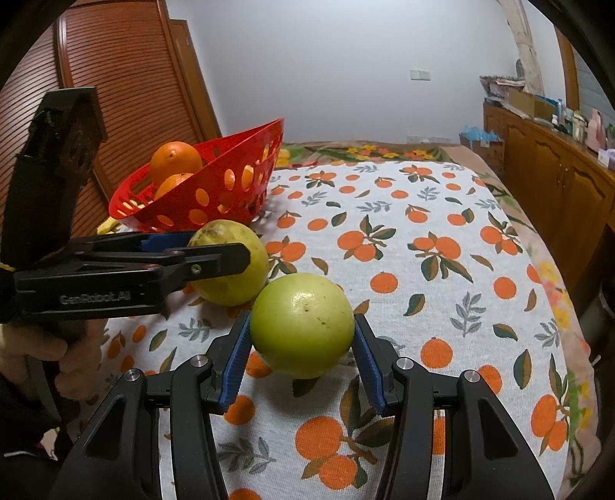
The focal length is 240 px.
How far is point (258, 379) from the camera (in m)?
0.131
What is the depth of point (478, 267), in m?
0.150
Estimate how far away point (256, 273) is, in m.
0.162
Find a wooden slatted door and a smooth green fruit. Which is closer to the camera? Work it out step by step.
Wooden slatted door: pixel (127, 96), depth ~ 67.7 cm
Smooth green fruit: pixel (302, 325), depth ~ 8.7 cm
Depths: 8.7 < 67.7
Closer to the camera: smooth green fruit
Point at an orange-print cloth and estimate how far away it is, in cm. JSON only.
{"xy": [423, 250], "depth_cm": 18.0}
